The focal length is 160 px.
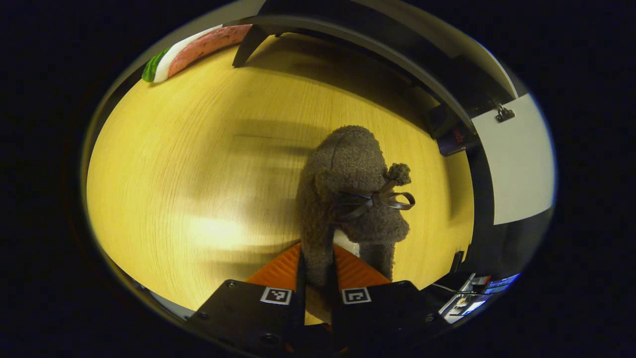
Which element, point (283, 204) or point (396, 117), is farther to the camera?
point (396, 117)

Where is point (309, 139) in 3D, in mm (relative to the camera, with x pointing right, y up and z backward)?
(-13, 58, -188)

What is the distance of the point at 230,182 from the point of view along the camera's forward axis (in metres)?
0.144

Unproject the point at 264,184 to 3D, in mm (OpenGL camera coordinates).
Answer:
(-57, -4, -157)

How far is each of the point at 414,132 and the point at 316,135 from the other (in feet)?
0.792

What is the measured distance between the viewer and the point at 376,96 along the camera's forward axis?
27.0cm

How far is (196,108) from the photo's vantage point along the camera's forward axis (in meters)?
0.140

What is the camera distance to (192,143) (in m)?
0.134

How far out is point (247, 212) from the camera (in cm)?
14.5

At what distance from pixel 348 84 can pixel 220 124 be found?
0.236m

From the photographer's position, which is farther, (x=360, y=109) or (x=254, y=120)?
(x=360, y=109)

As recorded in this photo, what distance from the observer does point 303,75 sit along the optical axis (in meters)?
0.213

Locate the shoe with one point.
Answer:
(350, 199)

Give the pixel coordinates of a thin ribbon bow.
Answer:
(377, 201)

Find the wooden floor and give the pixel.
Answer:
(198, 174)

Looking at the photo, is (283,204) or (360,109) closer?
(283,204)

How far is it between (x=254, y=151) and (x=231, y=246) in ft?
0.383

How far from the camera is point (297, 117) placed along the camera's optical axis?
0.190 metres

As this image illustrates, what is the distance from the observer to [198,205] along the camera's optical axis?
0.413ft

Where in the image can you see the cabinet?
(377, 49)

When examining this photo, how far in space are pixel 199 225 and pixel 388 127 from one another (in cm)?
32.4
